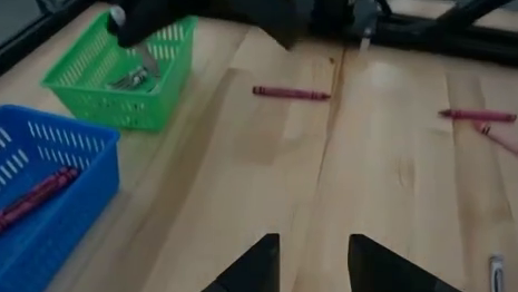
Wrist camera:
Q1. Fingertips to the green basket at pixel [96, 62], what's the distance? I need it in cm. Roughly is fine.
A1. 40 cm

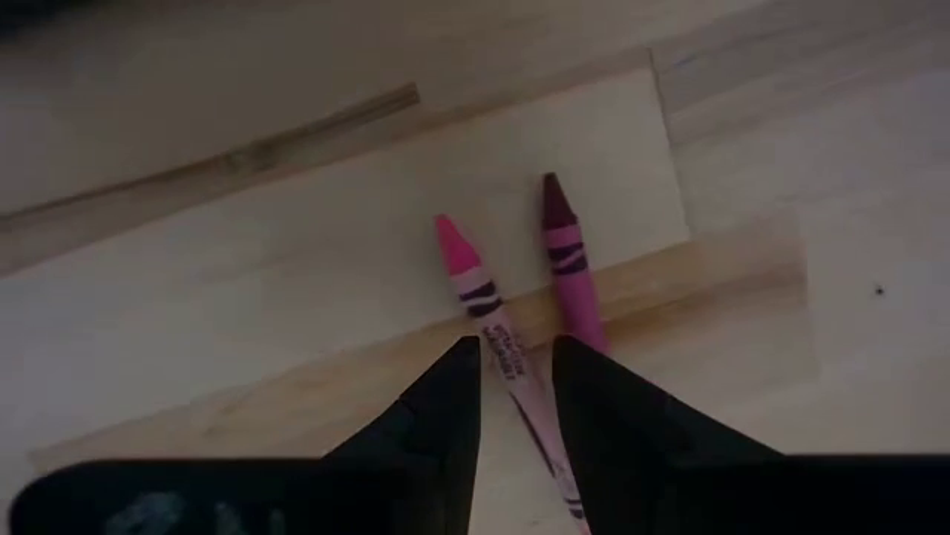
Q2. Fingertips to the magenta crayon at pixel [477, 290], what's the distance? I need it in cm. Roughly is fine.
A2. 2 cm

